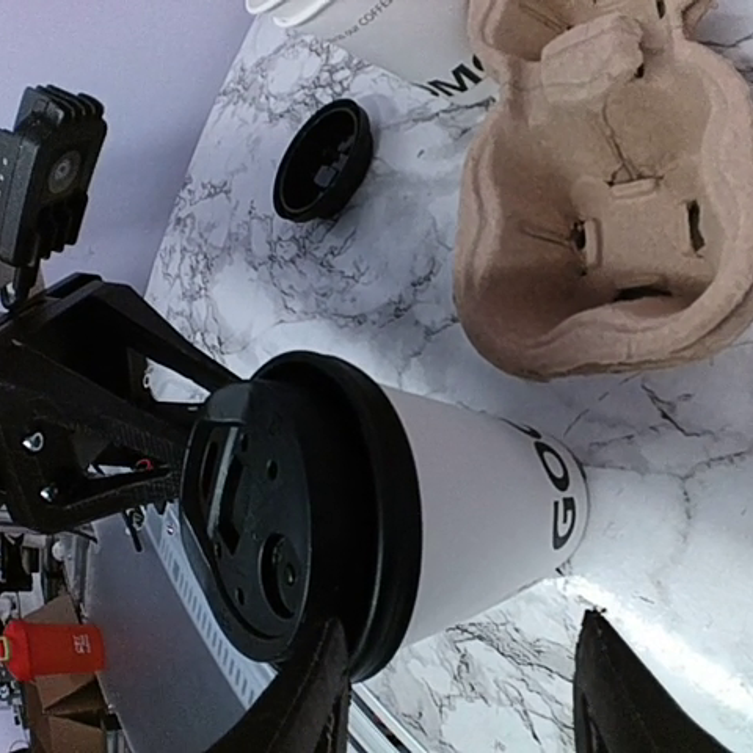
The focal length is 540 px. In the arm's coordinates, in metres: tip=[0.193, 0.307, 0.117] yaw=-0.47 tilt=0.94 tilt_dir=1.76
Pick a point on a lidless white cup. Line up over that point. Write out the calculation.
Lidless white cup: at (413, 38)
Spot straight below the gripper: (655, 571)
Gap right in the picture ~ -0.056 m
Gap up in the picture ~ 0.225 m
Picture right, in the arm's axes = (cos(yaw), sin(yaw)) = (cos(-0.47), sin(-0.47)) = (0.892, -0.453)
Picture up, in the arm's axes = (-sin(yaw), cos(yaw)) = (0.453, 0.892)
Move = gap right * picture right + gap up * picture up = -0.056 * (0.892, -0.453) + 0.225 * (0.453, 0.892) = (0.052, 0.226) m
New position = tip + move = (0.193, 0.307) + (0.052, 0.226) = (0.245, 0.533) m
Length of the move = sqrt(0.052**2 + 0.226**2) = 0.232 m
Lined up to begin with (within 0.02 m)? 0.232 >= 0.02, so no
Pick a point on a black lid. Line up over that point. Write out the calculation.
Black lid: at (327, 160)
Spot straight below the gripper: (655, 571)
Gap right in the picture ~ -0.197 m
Gap up in the picture ~ 0.255 m
Picture right, in the arm's axes = (cos(yaw), sin(yaw)) = (cos(-0.47), sin(-0.47)) = (0.892, -0.453)
Picture up, in the arm's axes = (-sin(yaw), cos(yaw)) = (0.453, 0.892)
Move = gap right * picture right + gap up * picture up = -0.197 * (0.892, -0.453) + 0.255 * (0.453, 0.892) = (-0.060, 0.317) m
New position = tip + move = (0.193, 0.307) + (-0.060, 0.317) = (0.133, 0.624) m
Length of the move = sqrt((-0.060)**2 + 0.317**2) = 0.323 m
Lined up to begin with (within 0.02 m)? 0.323 >= 0.02, so no
